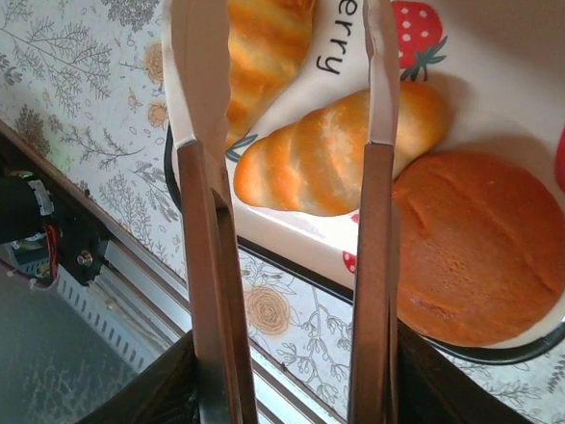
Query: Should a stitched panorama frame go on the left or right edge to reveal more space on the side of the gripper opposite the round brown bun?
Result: Left
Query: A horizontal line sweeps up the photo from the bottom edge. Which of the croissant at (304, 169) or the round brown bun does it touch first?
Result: The round brown bun
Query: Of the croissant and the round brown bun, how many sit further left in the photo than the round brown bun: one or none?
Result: One
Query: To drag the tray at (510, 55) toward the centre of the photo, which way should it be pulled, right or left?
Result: Left
